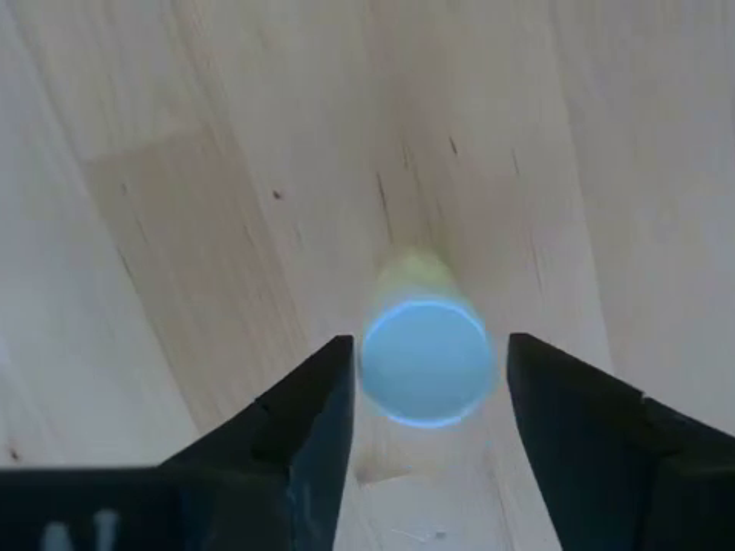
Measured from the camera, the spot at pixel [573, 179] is 14.6 centimeters away.
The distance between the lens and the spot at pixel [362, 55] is 13.9 centimeters.
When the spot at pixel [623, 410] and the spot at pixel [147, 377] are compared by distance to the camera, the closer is the spot at pixel [623, 410].
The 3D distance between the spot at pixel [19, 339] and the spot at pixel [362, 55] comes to 14.6 centimeters.
